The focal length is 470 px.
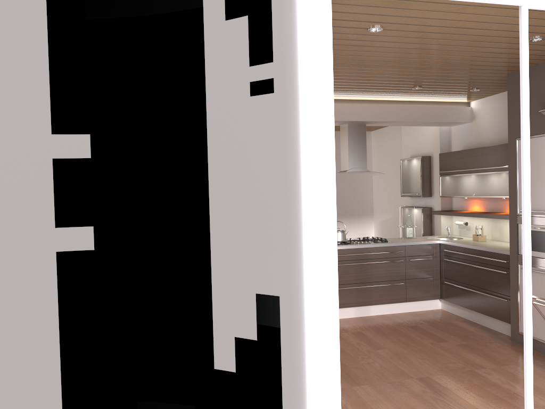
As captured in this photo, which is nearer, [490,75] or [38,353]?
[38,353]

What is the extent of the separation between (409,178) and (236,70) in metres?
5.68

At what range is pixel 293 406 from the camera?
2.06m

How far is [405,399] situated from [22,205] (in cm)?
300

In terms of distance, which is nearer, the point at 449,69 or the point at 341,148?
the point at 449,69

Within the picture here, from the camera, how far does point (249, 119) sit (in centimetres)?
199

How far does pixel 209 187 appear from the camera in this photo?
1.96 m

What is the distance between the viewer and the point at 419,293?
5985 millimetres

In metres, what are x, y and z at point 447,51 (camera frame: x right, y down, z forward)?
(1.45, -1.26, 3.90)

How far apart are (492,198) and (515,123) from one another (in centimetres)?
145

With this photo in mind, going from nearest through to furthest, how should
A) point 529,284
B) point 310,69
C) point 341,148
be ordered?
point 310,69 → point 529,284 → point 341,148

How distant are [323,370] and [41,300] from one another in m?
1.21

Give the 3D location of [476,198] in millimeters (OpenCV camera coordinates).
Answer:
(2667, -80, 6183)

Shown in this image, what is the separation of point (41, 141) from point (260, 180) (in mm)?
867

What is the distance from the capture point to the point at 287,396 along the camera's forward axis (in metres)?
2.05

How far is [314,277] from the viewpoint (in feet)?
6.80

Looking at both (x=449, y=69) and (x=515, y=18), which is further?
(x=449, y=69)

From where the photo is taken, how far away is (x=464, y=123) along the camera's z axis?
20.8 feet

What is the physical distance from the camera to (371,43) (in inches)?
143

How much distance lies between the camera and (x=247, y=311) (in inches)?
78.9

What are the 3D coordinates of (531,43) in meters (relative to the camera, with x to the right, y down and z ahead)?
(2.05, -1.27, 3.74)

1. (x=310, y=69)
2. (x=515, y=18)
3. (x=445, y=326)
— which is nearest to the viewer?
(x=310, y=69)

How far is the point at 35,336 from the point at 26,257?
31cm
